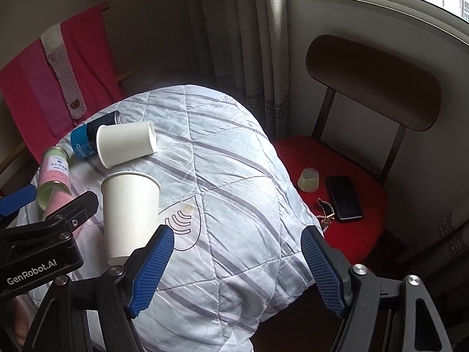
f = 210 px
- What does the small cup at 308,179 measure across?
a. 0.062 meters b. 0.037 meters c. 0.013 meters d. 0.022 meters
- a
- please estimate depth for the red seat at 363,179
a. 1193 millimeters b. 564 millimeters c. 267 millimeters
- b
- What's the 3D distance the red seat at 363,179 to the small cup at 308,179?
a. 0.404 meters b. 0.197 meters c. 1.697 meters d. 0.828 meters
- b
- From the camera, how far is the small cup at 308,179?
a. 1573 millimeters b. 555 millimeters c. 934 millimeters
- b
